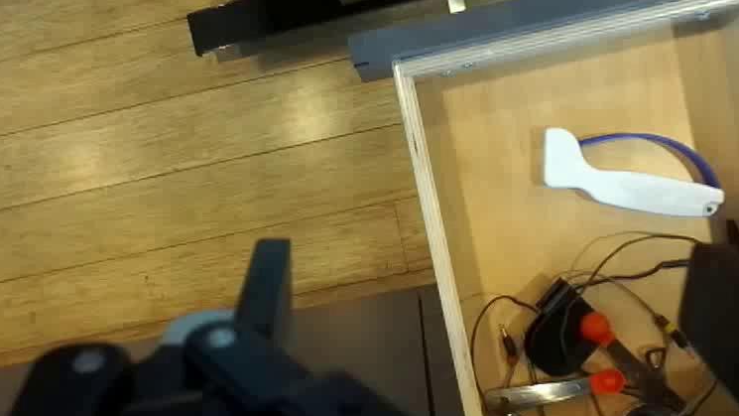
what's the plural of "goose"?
Geese

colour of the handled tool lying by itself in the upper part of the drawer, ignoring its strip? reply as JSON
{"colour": "white"}

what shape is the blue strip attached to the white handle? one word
Curved

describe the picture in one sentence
An open wooden drawer holding a handled tool, some cables and a clamp sits over a plank floor, with dark gripper parts blurred in the lower left.

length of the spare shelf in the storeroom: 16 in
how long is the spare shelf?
16 in

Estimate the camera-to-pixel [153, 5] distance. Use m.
About 1.30 m

